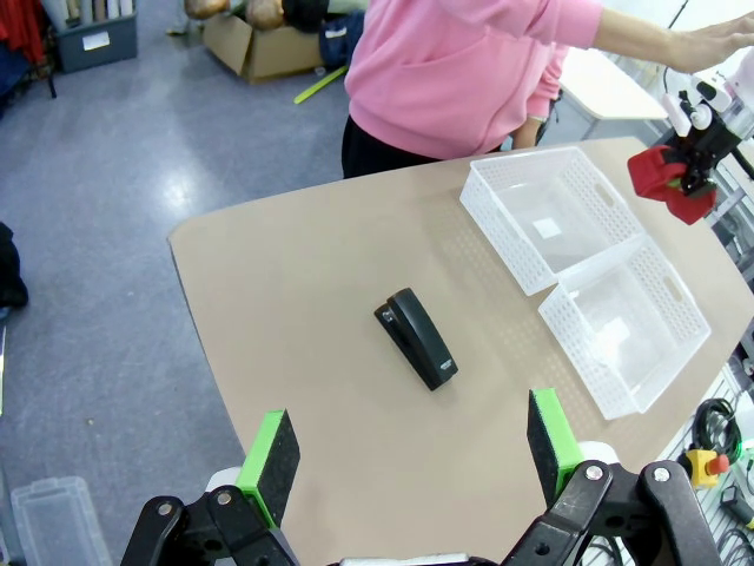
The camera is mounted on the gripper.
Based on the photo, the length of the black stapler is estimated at 114 mm.
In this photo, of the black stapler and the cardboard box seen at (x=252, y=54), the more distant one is the cardboard box.
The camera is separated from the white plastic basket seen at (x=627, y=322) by 631 mm.
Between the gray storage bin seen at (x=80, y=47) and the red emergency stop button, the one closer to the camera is the red emergency stop button.
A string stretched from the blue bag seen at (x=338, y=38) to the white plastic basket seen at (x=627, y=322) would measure 2112 mm.
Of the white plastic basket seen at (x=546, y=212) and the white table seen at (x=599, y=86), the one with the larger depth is the white table.
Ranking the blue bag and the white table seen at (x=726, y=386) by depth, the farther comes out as the blue bag.
